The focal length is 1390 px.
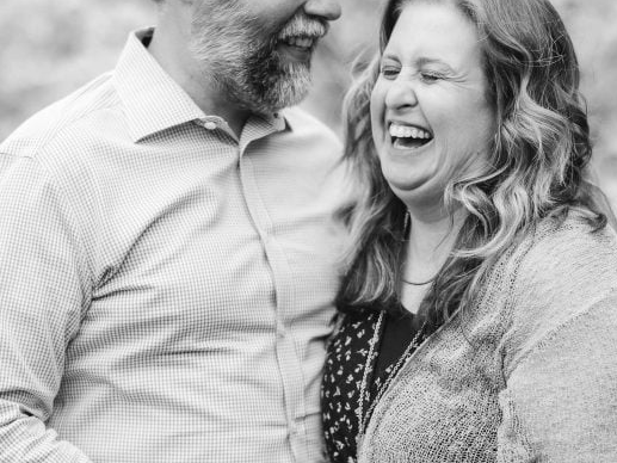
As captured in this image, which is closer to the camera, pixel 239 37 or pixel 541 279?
pixel 541 279

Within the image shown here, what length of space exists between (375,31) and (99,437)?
0.96m

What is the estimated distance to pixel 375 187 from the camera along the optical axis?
9.18 ft

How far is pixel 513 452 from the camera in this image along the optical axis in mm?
2257

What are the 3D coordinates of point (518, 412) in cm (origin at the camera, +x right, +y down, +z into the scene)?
(33, 29, 225)

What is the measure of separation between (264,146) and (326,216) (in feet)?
0.64

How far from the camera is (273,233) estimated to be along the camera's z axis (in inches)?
109

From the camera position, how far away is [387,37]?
107 inches

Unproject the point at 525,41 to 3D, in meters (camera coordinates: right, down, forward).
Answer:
(0.38, -0.34, 2.49)

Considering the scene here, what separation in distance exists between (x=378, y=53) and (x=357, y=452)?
78cm

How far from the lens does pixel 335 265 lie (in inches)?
110

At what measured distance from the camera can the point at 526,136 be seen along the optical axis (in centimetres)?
246

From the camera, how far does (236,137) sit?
2.84 metres

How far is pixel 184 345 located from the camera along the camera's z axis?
2.60 m

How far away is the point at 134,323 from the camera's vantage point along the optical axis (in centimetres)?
257

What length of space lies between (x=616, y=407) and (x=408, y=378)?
40cm

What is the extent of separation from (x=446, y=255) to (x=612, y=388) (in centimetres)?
48

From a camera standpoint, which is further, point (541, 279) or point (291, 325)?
point (291, 325)

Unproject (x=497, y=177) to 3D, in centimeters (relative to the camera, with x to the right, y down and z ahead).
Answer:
(33, -10, 249)

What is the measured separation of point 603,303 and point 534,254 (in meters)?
0.16

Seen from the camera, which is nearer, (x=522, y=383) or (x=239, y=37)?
(x=522, y=383)
